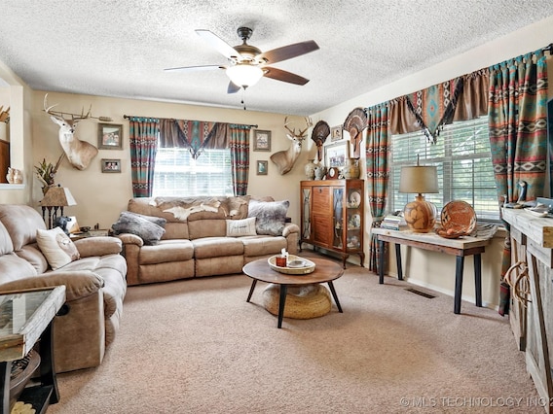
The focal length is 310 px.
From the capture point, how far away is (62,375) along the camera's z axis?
190cm

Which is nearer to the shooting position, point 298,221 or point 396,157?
point 396,157

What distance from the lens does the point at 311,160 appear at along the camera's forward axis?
5930 millimetres

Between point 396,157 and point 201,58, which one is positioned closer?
point 201,58

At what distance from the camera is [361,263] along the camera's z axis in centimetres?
465

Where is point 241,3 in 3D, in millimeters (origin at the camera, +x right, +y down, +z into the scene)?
(-255, -1488, 2266)

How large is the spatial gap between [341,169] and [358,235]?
111 cm

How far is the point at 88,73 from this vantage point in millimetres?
3622

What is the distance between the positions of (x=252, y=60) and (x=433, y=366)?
8.55 feet

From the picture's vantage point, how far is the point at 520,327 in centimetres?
220

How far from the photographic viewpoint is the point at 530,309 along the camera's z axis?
196 cm

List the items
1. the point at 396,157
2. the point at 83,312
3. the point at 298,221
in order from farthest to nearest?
the point at 298,221 → the point at 396,157 → the point at 83,312

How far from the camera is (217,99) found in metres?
4.80

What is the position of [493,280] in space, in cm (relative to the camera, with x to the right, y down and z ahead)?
(208, 71, 307)

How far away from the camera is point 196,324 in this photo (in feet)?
8.78

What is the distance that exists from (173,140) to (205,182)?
0.85m

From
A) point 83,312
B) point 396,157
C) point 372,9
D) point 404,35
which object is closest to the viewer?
point 83,312

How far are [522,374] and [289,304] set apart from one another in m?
1.63

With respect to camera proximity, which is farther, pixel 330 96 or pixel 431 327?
pixel 330 96

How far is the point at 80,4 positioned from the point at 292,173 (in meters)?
4.20

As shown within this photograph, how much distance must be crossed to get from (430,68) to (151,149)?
3944 millimetres

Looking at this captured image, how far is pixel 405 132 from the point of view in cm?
391

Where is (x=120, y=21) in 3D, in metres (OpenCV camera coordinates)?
(-1.29, -1.52, 2.52)
